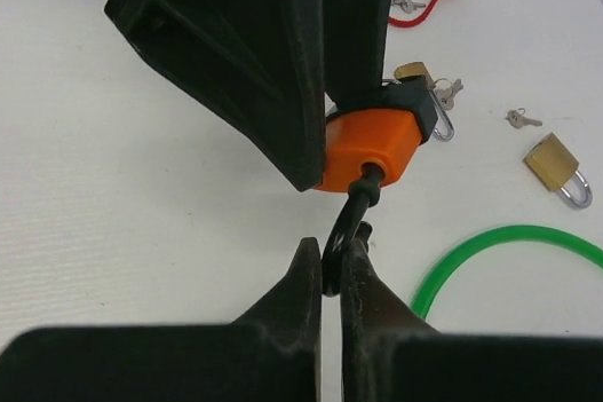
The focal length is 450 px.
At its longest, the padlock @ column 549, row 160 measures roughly 0.076m.
